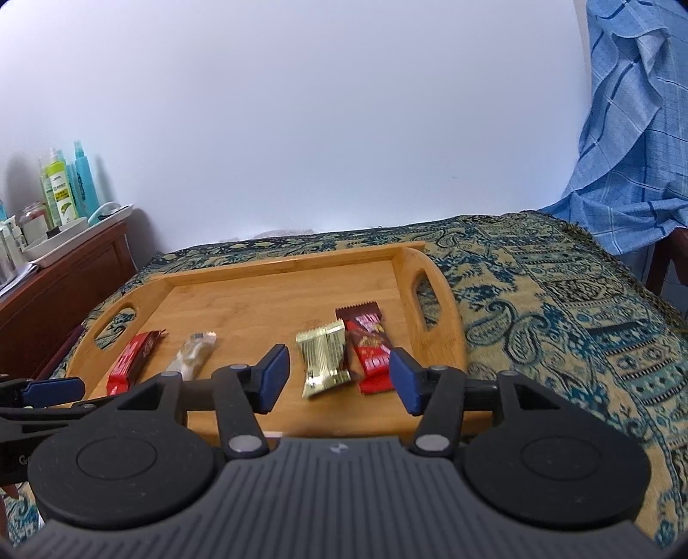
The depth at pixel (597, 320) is 234 mm.
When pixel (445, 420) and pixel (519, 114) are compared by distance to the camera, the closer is pixel (445, 420).
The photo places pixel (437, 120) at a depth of 522 mm.
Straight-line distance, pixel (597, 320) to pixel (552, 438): 276 mm.
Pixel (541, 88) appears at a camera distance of 461 mm.
